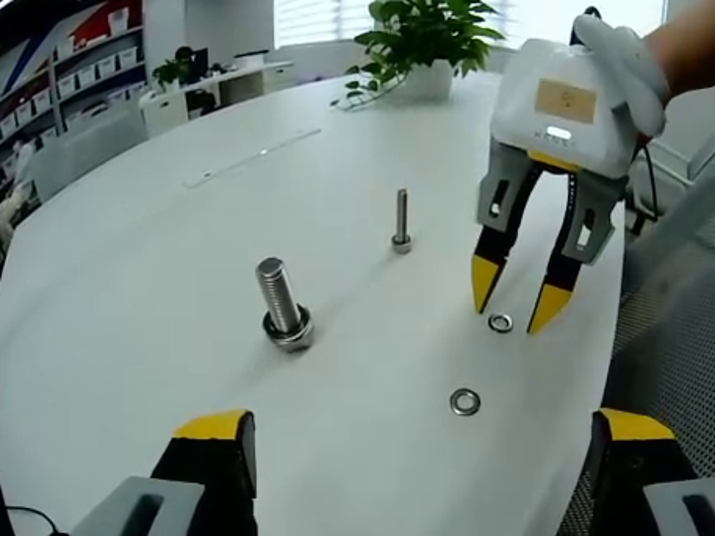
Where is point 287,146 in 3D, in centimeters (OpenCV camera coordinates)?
(-13.7, -22.6, 58.3)

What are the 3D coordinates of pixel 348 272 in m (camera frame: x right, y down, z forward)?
(-0.008, 0.004, 0.294)

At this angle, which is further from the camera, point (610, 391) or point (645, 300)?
point (645, 300)

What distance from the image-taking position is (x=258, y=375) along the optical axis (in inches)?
8.51

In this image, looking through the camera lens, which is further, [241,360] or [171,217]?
[171,217]

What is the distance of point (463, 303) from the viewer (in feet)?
0.836

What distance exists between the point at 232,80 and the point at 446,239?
3480 millimetres

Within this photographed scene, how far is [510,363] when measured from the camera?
0.678 feet

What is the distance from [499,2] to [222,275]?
10.067 ft

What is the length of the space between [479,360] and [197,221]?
0.363 meters

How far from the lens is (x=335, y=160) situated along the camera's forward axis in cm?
50.8

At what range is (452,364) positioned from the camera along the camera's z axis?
0.693 feet

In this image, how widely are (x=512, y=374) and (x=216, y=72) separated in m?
3.812

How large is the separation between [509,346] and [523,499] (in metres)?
0.113

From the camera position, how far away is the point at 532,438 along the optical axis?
0.530 feet

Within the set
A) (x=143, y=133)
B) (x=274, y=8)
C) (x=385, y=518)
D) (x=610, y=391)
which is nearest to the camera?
(x=385, y=518)

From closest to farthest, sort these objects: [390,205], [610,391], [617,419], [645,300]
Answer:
[617,419], [610,391], [645,300], [390,205]

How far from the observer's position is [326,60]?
3407 millimetres

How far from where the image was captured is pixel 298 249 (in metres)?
0.326

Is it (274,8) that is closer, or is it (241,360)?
(241,360)

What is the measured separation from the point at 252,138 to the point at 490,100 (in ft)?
2.442

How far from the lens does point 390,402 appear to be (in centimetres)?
19.5

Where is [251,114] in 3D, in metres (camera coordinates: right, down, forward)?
(-0.313, -0.426, 0.833)
